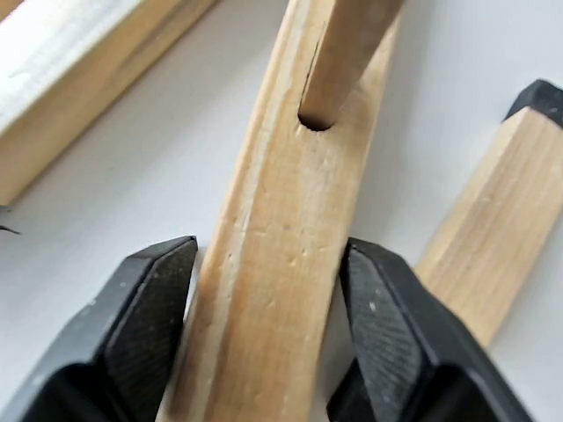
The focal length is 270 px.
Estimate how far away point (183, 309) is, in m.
0.084
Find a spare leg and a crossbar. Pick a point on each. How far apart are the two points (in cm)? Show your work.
Spare leg: at (493, 228), depth ~ 9.6 cm
Crossbar: at (353, 53), depth ~ 5.7 cm
Difference in the image plane ~ 7.2 cm
Depth difference = 9.6 - 5.7 = 3.9 cm
Straight-line distance = sqrt(difference in the image plane**2 + depth difference**2) = sqrt(7.2**2 + 3.9**2) = 8.2 cm
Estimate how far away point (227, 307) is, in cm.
7.6
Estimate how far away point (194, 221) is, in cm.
10.3
